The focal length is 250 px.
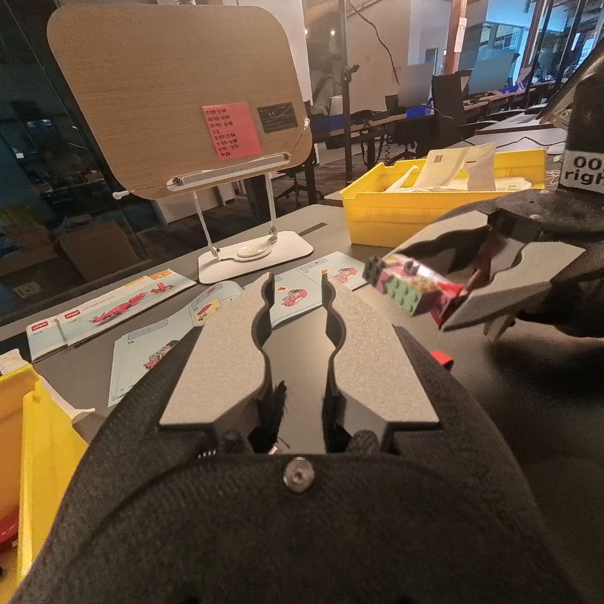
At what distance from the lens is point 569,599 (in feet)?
0.130

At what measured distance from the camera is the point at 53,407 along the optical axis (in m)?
0.175

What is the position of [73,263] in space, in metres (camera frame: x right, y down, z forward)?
(-2.091, -0.352, 2.316)

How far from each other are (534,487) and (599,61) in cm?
25.5

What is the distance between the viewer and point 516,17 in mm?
4578

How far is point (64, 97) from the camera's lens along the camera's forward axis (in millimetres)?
3039

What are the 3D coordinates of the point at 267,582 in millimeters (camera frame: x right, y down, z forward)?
(-5, 42, 38)

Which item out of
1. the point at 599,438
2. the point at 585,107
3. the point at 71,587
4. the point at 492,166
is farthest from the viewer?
the point at 492,166

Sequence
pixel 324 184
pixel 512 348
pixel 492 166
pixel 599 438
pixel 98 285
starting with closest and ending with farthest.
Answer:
pixel 599 438, pixel 512 348, pixel 492 166, pixel 98 285, pixel 324 184

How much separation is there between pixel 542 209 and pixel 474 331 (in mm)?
133

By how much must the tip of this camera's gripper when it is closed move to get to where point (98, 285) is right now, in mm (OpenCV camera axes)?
(-1838, -137, 2138)

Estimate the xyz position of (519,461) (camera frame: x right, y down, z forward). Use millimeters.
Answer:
(148, 109, 173)

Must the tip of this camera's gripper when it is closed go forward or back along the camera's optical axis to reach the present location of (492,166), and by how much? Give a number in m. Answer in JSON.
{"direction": "forward", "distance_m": 0.257}

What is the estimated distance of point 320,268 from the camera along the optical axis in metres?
0.441

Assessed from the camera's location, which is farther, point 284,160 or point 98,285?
point 98,285

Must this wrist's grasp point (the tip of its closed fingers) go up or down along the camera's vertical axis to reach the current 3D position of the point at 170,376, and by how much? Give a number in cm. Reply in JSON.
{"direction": "down", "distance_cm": 3.7}

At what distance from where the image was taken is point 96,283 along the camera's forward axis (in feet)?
7.652

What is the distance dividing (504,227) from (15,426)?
388 mm

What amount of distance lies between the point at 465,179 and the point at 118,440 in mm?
602

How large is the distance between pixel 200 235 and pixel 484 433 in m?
3.265

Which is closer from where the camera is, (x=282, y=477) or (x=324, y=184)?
(x=282, y=477)

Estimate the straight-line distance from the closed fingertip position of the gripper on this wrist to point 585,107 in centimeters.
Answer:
20.4

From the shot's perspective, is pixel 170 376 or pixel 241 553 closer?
pixel 241 553

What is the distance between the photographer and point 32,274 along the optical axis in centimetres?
221.4

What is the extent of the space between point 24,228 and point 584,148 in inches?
134.07

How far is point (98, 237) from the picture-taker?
7.461 feet

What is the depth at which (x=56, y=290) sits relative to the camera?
2.338 m
